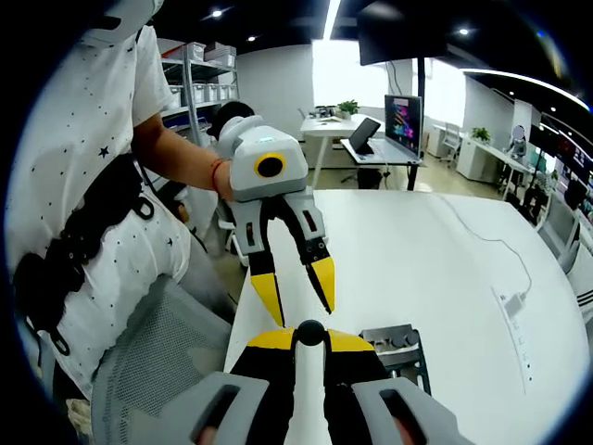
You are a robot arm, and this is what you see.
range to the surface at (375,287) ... 34.5 centimetres
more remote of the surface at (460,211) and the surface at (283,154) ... The surface at (460,211)
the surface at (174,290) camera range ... 23.5 centimetres
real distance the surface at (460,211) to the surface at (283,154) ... 66.4 centimetres
